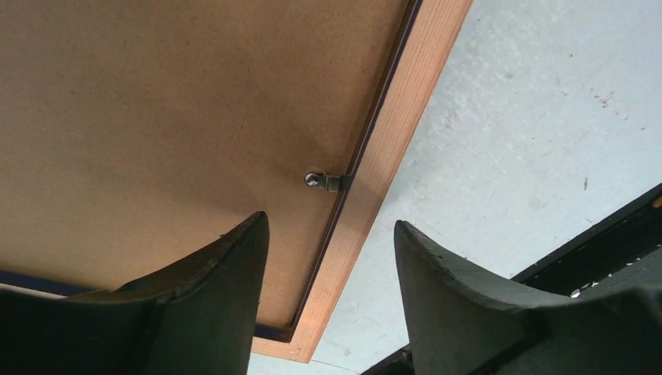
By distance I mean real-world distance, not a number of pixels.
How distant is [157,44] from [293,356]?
0.173 m

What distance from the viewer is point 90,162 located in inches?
5.69

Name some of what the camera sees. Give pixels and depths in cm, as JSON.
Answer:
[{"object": "small metal clip", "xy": [325, 181], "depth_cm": 14.6}, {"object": "plain brown backing board", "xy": [155, 118], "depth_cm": 13.4}]

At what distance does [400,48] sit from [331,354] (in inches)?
7.69

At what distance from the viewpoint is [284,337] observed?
0.629 feet

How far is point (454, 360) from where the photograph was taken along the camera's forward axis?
76 millimetres

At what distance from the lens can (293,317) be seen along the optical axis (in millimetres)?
193

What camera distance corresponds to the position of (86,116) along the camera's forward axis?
0.442 feet

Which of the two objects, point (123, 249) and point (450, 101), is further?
point (123, 249)

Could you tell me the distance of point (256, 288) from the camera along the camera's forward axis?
0.128 metres

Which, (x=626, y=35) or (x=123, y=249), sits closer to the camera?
(x=626, y=35)

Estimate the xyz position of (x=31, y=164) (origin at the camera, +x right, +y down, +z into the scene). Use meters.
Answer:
(-0.132, -0.011, 0.146)

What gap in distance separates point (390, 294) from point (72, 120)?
17.7 cm

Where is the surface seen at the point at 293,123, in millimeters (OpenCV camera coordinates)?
(-15, -26, 135)

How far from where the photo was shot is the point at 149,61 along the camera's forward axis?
123 mm

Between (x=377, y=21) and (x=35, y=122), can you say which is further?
(x=35, y=122)

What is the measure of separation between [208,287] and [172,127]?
0.267 feet

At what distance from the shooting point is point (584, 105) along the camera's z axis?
0.138 m
